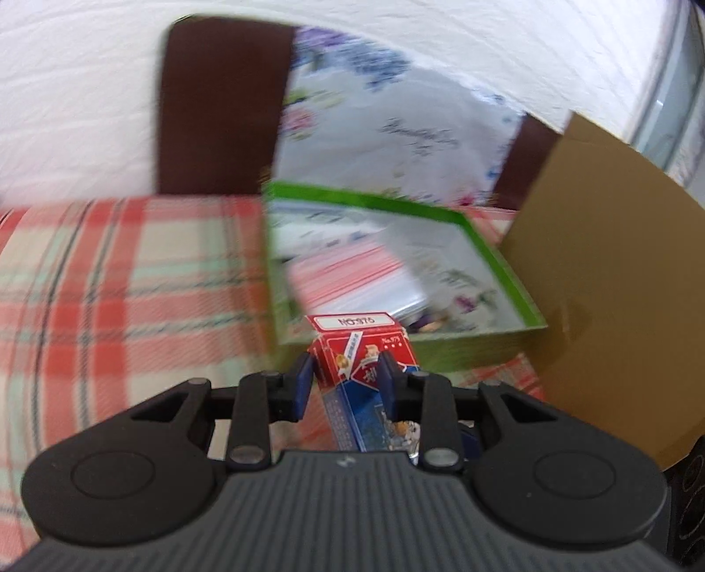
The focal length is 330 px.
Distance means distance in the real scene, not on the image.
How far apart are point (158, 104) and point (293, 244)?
10.03 inches

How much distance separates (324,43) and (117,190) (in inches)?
13.30

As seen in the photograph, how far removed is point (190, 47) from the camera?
0.276m

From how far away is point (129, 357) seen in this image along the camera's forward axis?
0.721 feet

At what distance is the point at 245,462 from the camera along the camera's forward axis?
5.8 cm

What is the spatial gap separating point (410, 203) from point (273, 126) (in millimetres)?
203

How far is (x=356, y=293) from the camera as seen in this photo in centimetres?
26.2

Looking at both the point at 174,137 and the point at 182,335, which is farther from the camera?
the point at 174,137

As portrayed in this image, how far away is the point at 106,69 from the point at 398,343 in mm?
432

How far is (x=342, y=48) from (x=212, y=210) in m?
0.270

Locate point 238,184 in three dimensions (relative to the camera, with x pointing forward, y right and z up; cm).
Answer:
(42.7, -14.6, 14.0)

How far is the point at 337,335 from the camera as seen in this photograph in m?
0.152

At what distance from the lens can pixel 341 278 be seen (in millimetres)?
270

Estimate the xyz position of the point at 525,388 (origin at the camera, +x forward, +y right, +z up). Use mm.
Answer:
(313, 201, -115)

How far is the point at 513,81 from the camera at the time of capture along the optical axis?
48.7 cm

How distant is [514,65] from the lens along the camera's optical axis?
0.460 meters

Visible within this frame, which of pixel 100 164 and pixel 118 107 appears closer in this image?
pixel 118 107

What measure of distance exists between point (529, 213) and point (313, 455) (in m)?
0.397

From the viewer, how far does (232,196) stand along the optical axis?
0.432 meters

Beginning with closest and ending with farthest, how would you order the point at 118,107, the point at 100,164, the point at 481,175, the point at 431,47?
the point at 118,107 < the point at 100,164 < the point at 431,47 < the point at 481,175

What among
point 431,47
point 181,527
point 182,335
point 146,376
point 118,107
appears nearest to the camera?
point 181,527

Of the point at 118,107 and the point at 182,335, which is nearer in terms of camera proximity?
the point at 182,335

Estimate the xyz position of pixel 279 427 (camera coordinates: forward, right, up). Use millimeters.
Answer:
(221, -47, -103)
